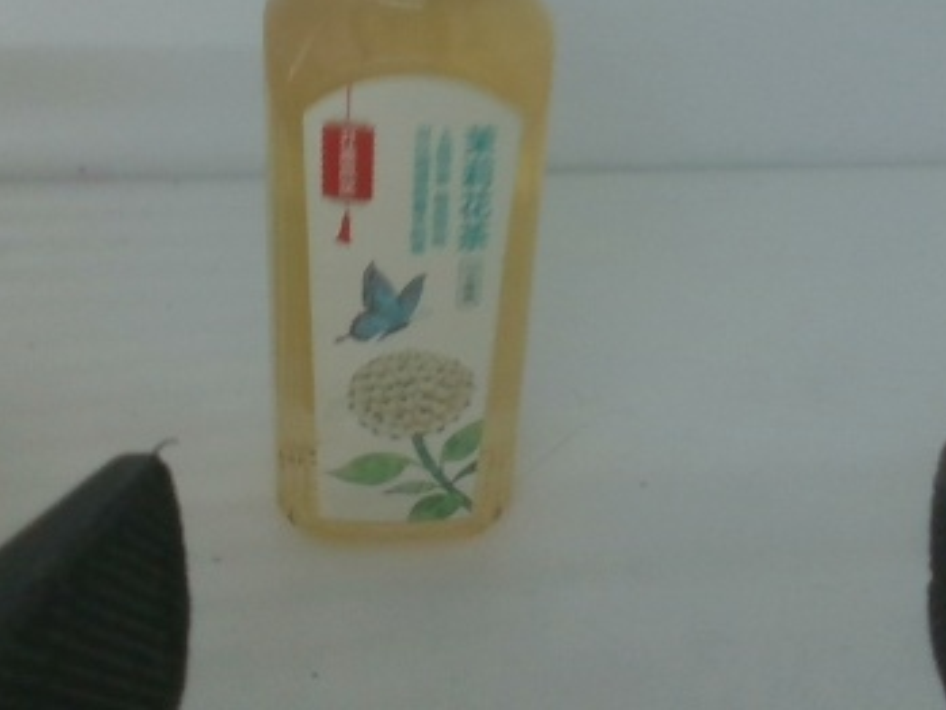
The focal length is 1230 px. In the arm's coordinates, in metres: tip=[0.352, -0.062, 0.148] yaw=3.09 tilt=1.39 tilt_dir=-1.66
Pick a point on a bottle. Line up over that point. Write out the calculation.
Bottle: pixel (405, 17)
Where the gripper would land: below the picture
Gap right in the picture ≈ -0.022 m
Gap up in the picture ≈ 0.136 m
Picture right, in the arm's axes = (cos(yaw), sin(yaw)) = (cos(3.09), sin(3.09)) = (-0.999, 0.052)
Picture up, in the arm's axes = (-sin(yaw), cos(yaw)) = (-0.052, -0.999)
Move = gap right * picture right + gap up * picture up = -0.022 * (-0.999, 0.052) + 0.136 * (-0.052, -0.999) = (0.015, -0.137) m
Goal = tip + move = (0.352, -0.062) + (0.015, -0.137) = (0.367, -0.199) m
Distance to move = sqrt(0.015^2 + (-0.137)^2) = 0.138 m
Lined up before moving (within 0.02 m)? 0.138 >= 0.02, so no
